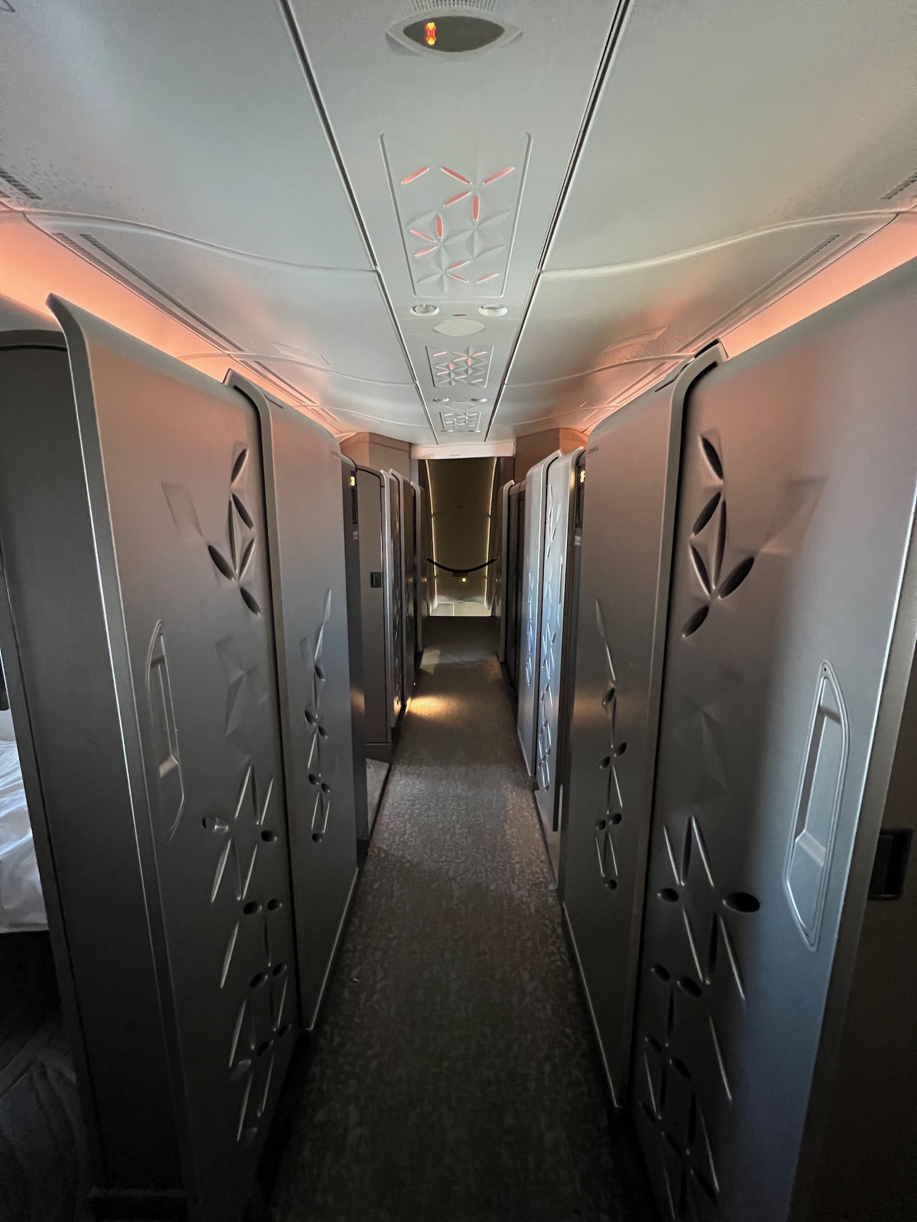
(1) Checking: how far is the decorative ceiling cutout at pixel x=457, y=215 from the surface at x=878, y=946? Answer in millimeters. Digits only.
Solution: 1618
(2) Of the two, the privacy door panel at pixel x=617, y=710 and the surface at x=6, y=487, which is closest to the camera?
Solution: surface at x=6, y=487
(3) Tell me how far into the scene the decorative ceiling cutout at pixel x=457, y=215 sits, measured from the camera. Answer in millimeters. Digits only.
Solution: 1309
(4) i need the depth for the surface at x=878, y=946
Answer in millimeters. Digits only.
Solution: 785
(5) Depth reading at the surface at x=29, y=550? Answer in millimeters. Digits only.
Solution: 978
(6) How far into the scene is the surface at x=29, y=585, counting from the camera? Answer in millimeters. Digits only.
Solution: 986
